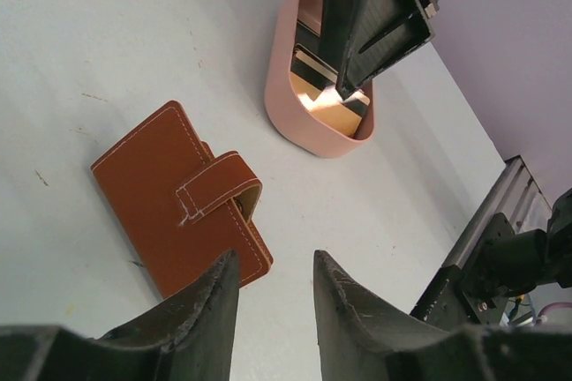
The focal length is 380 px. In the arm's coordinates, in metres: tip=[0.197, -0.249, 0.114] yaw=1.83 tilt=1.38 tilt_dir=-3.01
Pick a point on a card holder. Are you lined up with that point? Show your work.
Card holder: pixel (182, 193)
Spot straight below the gripper: (173, 307)
Error right in the image ≈ -0.021 m (as if seen from straight overhead; perspective puts the point's pixel right of the landing spot)
Error up in the image ≈ 0.048 m
Image right, in the arm's axes = (cos(yaw), sin(yaw)) = (cos(1.83), sin(1.83)) = (-0.256, 0.967)
Image up, in the arm's axes = (-sin(yaw), cos(yaw)) = (-0.967, -0.256)
Move = error right × image right + error up × image up = -0.021 × (-0.256, 0.967) + 0.048 × (-0.967, -0.256) = (-0.041, -0.033) m
New position = tip + move = (0.197, -0.249) + (-0.041, -0.033) = (0.156, -0.282) m
Distance to move = √((-0.041)² + (-0.033)²) = 0.053 m
Lined up (within 0.02 m)? 0.053 ≥ 0.02, so no
